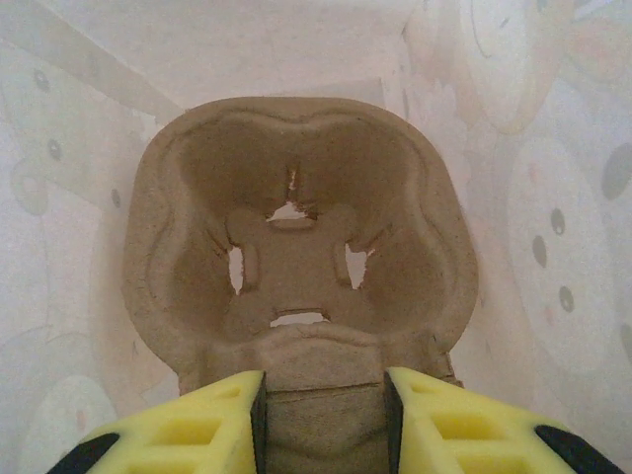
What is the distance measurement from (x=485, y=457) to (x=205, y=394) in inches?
2.04

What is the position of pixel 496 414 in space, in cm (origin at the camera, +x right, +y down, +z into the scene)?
(3.2, 3.1, 6.8)

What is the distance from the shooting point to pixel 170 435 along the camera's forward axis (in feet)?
0.227

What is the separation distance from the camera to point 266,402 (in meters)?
0.090

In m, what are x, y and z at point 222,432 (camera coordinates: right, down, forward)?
(-0.016, 0.032, 0.064)

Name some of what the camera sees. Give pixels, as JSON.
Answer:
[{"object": "brown paper cup tray", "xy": [296, 247]}]

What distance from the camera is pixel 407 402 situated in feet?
0.237

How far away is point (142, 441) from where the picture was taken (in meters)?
0.062

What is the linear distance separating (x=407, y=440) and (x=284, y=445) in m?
0.032

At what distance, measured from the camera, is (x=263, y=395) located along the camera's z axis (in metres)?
0.087

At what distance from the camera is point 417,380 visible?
0.268 feet

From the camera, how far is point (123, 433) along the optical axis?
6.4 cm

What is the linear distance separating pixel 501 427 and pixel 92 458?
65 millimetres

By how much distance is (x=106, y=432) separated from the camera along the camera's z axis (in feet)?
0.212
